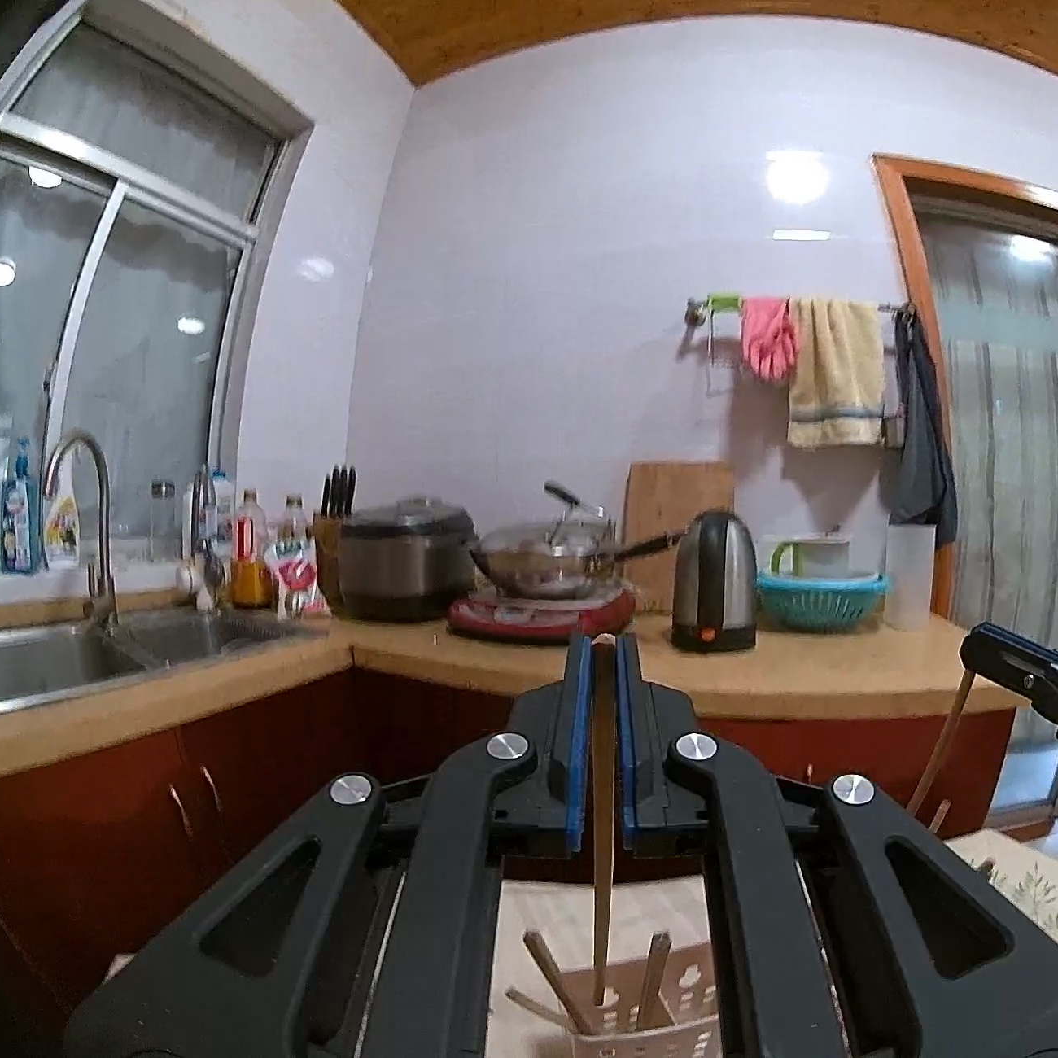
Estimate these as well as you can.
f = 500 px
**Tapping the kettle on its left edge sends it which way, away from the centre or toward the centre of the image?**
Away from the centre

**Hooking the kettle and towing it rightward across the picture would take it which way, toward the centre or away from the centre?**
Away from the centre

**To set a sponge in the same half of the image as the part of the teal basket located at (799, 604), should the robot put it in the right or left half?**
Right

